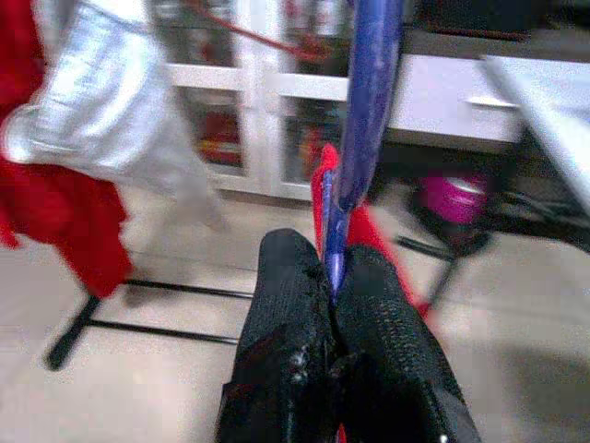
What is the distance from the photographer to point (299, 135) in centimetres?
104.7

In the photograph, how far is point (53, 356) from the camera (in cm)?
81.6

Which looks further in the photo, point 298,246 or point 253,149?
point 253,149

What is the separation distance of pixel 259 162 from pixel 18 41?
0.626 m

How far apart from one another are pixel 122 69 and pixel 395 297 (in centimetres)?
43.9

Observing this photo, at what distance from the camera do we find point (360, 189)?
0.224 ft

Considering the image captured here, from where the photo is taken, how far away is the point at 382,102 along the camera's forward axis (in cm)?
6.0

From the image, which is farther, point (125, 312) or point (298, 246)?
point (125, 312)

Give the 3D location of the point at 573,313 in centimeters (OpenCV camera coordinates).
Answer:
(68.3, 23.4, 89.8)

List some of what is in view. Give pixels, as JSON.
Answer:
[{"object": "blue hanger", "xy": [368, 112]}]

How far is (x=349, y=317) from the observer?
6.5 cm

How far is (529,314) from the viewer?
90.0 centimetres

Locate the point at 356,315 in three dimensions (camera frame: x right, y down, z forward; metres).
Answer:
(0.011, 0.017, 0.065)

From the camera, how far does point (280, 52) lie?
0.860 meters

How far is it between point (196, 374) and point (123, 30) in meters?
0.686

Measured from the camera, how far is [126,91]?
42.5 centimetres

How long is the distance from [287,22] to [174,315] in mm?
735

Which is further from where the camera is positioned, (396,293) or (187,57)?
(187,57)
